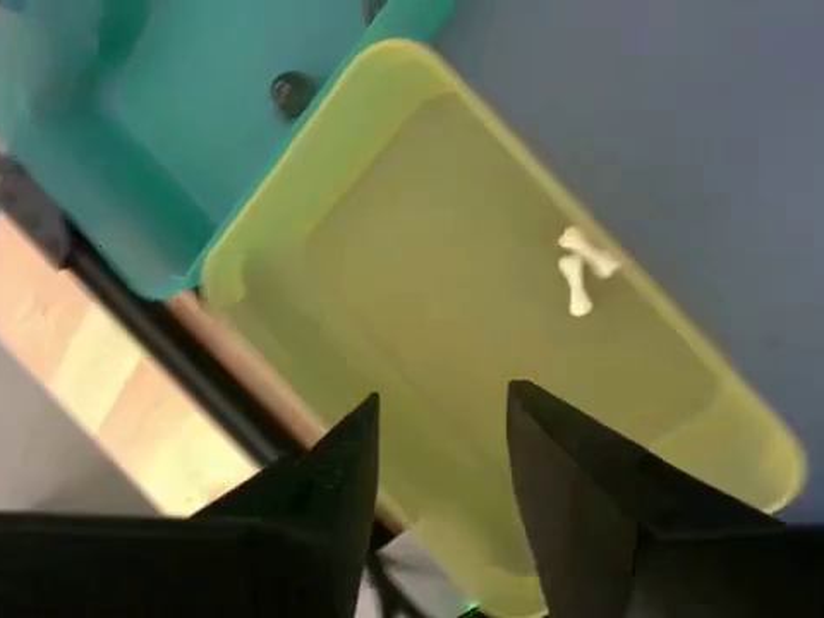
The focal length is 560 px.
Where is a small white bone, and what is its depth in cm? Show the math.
Pixel: (605, 265)
Edge pixels: (563, 232), (614, 273)
Size in pixels = √((614 - 563)² + (273 - 232)²) = 65 px
Actual size ≈ 2.5 cm
Distance = focal length × actual size / size in pixels = 560 × 2.5 / 65 = 21.5 cm
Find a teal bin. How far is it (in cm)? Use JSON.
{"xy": [139, 122], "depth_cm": 28.6}
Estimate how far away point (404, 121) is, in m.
0.228
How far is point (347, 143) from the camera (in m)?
0.211
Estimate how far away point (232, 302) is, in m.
0.230
